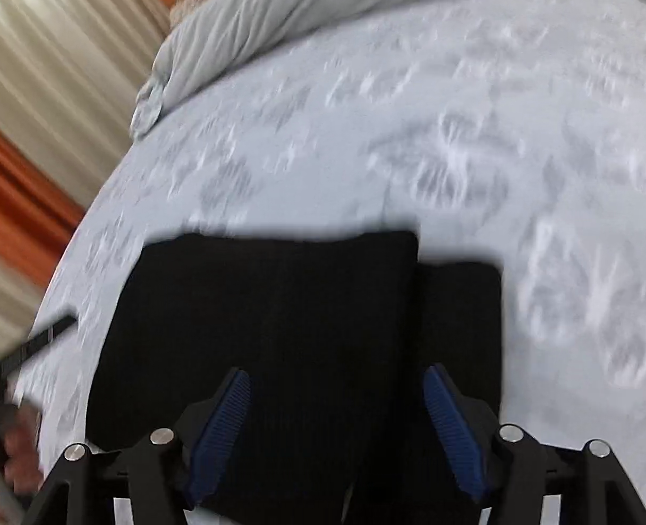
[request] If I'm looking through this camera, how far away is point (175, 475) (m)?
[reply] It's roughly 0.060 m from the lens.
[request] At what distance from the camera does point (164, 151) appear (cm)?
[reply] The camera is 64.0 cm from point (164, 151).
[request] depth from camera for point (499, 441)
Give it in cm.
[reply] The depth is 6.4 cm.
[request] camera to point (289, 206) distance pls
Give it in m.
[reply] It's roughly 0.312 m from the lens.
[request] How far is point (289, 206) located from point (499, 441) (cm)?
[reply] Close to 27.8 cm.
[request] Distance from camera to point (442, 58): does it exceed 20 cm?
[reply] Yes.
